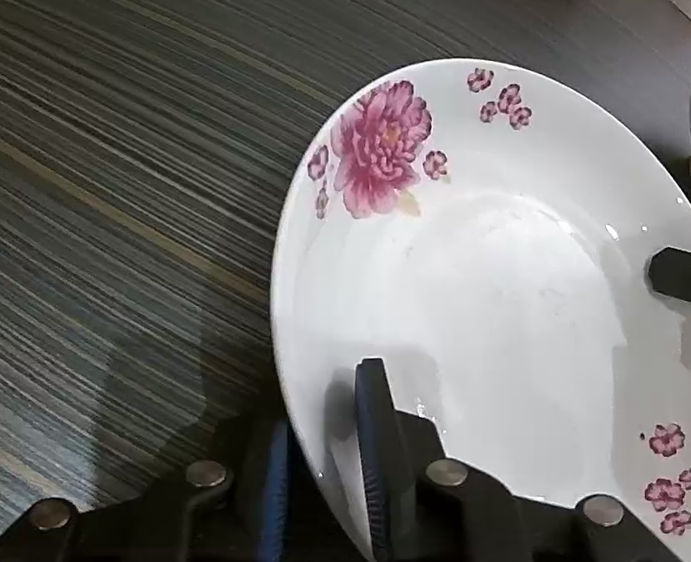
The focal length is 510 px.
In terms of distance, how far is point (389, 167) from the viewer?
0.155m

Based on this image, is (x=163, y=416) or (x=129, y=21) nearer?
(x=163, y=416)

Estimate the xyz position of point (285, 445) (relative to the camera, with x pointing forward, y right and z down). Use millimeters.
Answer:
(96, -11, 32)

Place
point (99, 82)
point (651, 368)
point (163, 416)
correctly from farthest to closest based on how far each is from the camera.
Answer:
point (651, 368), point (99, 82), point (163, 416)

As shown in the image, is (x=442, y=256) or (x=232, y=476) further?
(x=442, y=256)

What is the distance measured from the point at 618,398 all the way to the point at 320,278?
121 mm

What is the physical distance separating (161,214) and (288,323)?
58 millimetres

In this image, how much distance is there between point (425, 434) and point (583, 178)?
14.0cm

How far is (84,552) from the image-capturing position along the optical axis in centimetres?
6.4

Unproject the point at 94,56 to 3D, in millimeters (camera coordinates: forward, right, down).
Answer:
(153, -89, -78)

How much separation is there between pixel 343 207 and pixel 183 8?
4.35 inches

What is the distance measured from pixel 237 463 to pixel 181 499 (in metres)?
0.016

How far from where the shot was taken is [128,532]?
6.9 centimetres

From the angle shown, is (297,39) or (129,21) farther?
(297,39)

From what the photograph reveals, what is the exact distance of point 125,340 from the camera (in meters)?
0.126

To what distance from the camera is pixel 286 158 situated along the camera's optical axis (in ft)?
0.535

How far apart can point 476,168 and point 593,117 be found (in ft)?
0.185

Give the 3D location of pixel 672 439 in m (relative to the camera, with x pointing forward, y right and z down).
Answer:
(0.157, 0.122, 0.061)

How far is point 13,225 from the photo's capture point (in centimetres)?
12.5

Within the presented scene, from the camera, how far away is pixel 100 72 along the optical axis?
152 millimetres

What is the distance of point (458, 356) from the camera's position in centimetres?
15.2

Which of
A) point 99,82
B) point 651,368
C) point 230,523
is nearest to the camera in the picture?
point 230,523

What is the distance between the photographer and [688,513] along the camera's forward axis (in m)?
0.134
